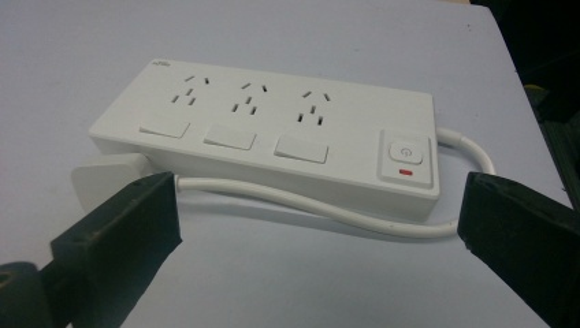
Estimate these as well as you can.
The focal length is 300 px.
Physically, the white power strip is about 0.209 m in length.
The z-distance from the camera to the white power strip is 0.172 m.
